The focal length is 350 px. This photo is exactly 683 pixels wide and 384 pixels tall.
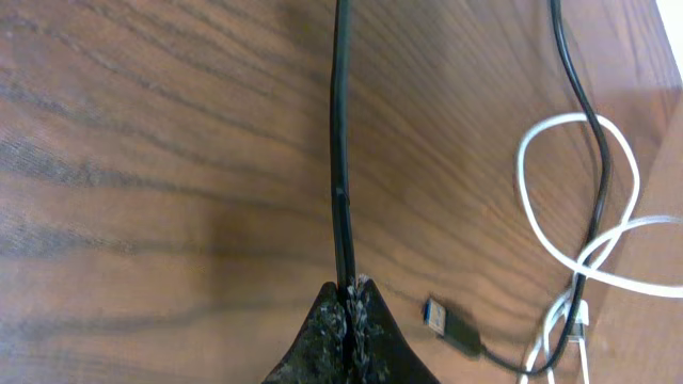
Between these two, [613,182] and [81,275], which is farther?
[613,182]

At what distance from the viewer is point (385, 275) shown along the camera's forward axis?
165mm

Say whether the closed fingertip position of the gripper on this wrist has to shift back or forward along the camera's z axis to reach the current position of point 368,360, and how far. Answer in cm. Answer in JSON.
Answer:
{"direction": "back", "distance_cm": 3.8}

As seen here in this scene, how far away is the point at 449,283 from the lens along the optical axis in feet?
0.63

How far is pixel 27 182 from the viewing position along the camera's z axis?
0.301ft

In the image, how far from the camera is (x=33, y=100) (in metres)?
0.09

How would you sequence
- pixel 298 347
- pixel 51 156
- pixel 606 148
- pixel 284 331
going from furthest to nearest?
pixel 606 148
pixel 284 331
pixel 51 156
pixel 298 347

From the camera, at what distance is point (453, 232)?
0.617 feet

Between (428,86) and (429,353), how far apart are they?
0.465 ft

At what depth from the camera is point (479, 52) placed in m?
0.18

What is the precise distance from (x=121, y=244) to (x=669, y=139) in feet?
1.44

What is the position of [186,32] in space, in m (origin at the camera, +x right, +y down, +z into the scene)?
(-0.048, -0.049, 0.108)

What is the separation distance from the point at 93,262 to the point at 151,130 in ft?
0.14

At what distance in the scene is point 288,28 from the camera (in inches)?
4.91

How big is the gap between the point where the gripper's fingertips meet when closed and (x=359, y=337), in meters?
0.03

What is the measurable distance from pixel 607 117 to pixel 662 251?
0.12 meters

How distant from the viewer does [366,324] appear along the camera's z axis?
2.71 inches

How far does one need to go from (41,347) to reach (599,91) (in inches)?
13.62

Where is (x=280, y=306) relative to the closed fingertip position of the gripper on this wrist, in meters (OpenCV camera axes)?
(-0.023, 0.011, 0.042)

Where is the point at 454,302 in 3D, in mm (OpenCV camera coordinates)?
(66, 64, 196)

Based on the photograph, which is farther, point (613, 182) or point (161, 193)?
point (613, 182)

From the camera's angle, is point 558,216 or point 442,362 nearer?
point 442,362

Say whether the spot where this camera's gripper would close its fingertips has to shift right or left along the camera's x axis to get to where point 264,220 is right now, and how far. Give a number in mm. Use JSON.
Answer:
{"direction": "left", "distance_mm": 27}

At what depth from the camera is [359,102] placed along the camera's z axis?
14.5 centimetres

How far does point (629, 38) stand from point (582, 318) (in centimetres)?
22.8

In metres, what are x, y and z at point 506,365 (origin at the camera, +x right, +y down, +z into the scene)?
(0.114, 0.118, 0.232)

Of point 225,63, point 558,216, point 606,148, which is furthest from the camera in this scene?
point 606,148
